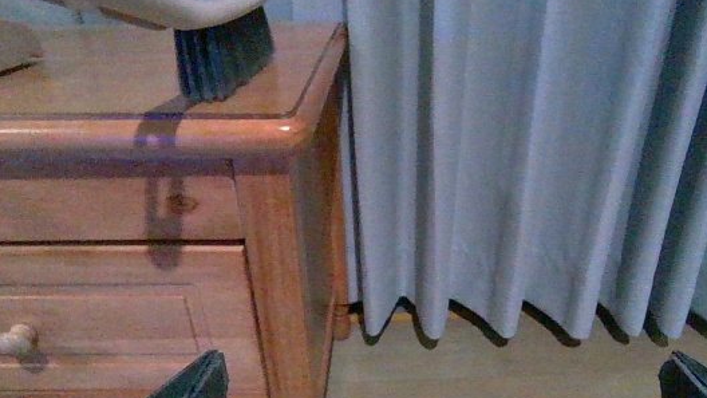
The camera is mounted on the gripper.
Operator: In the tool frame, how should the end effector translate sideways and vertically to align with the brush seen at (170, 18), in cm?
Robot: 15.1 centimetres left / 3.0 centimetres up
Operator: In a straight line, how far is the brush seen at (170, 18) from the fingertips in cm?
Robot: ~32.5 centimetres
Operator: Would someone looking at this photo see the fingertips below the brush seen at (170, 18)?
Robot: yes
